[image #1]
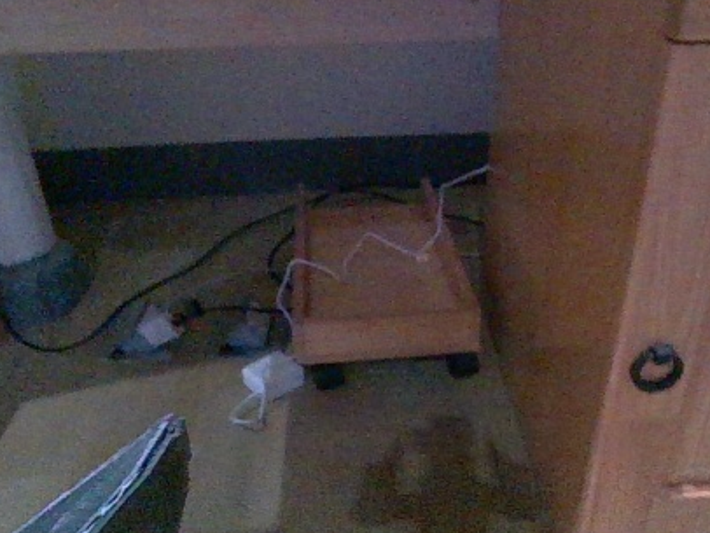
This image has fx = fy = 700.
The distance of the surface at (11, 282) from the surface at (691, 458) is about 943 millimetres.
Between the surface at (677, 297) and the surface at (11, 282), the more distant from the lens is the surface at (11, 282).
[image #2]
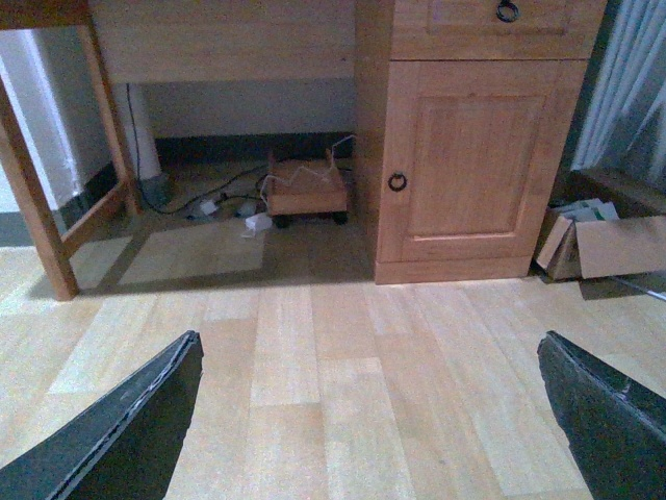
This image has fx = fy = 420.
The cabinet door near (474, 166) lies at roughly 941 millimetres from the camera.
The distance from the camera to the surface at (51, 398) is 757 millimetres.
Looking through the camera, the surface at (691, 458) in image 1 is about 564 millimetres away.
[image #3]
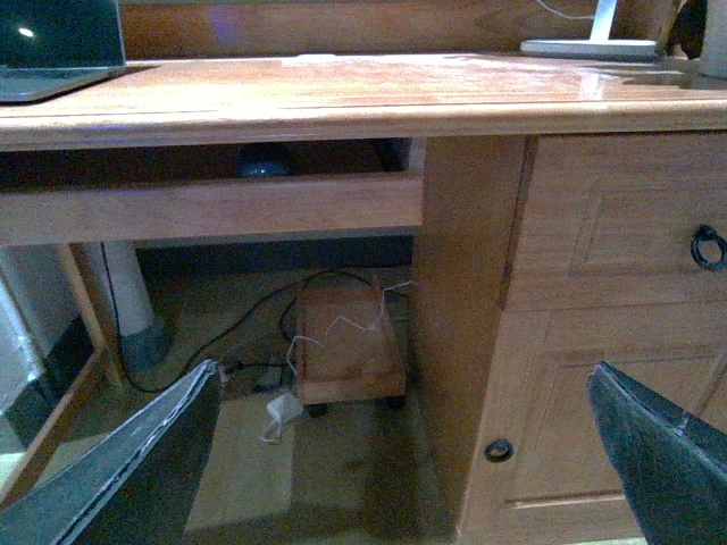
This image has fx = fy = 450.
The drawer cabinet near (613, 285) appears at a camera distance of 493 millimetres.
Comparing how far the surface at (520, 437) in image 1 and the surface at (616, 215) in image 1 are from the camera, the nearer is the surface at (616, 215) in image 1.
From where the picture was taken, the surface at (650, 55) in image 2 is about 1005 millimetres away.
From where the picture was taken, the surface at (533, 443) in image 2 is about 674 millimetres away.
